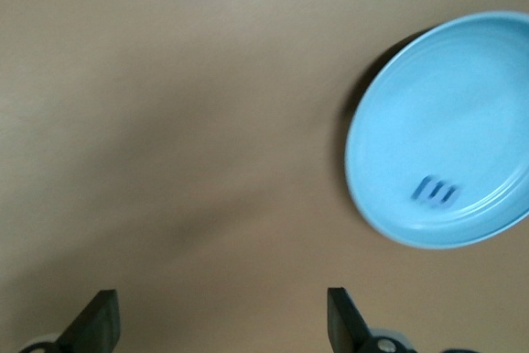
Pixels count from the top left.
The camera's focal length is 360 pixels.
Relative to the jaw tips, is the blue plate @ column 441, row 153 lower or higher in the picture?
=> higher
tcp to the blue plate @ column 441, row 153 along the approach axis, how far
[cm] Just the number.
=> 15.1
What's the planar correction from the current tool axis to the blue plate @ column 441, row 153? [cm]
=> 18.3 to the right / 5.2 up
